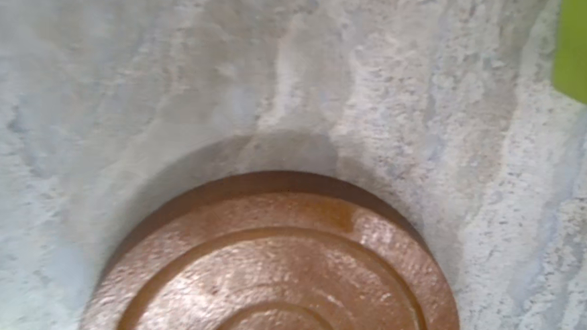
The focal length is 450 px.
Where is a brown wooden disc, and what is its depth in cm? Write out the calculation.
Pixel: (276, 269)
Endpoints: (79, 329), (458, 329)
Size in pixels = 458 - 79 = 379 px
Physical size ~ 10.4 cm
Depth = focal length * physical size / size in pixels = 450 * 10.4 / 379 = 12.3 cm
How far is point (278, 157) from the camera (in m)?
0.121
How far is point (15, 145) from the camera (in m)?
0.114
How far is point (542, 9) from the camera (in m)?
0.115
